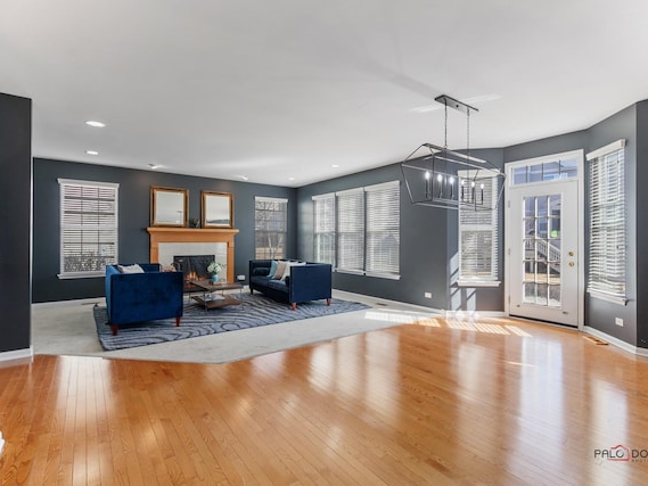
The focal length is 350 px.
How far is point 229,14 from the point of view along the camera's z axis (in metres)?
2.29

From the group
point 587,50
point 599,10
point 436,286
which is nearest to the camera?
point 599,10

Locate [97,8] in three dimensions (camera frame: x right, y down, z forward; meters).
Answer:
(-1.42, -1.47, 2.27)

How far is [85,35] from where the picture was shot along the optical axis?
259 centimetres

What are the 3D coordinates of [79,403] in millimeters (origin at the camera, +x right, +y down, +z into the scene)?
(-1824, 1199, 2712)

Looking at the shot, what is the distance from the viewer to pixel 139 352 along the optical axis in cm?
388

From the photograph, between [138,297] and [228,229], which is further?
[228,229]

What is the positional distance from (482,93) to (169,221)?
6.60 m

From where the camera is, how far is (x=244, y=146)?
5561 mm

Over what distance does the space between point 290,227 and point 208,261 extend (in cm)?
235

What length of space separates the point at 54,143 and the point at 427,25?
5.77 m

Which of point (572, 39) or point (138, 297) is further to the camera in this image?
point (138, 297)

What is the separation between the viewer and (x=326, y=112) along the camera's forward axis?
4018 millimetres

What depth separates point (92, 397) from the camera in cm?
281

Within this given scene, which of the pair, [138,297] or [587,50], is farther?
[138,297]

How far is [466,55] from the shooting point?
8.87 feet

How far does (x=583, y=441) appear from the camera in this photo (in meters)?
2.08

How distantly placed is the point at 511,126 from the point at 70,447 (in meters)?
5.28

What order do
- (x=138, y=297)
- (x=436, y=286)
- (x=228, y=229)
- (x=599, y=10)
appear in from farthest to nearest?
(x=228, y=229), (x=436, y=286), (x=138, y=297), (x=599, y=10)

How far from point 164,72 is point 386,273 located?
196 inches

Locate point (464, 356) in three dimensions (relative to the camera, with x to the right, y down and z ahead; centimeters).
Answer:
(148, 120, 363)

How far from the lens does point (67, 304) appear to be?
659 cm

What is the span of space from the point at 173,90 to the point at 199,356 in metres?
2.69
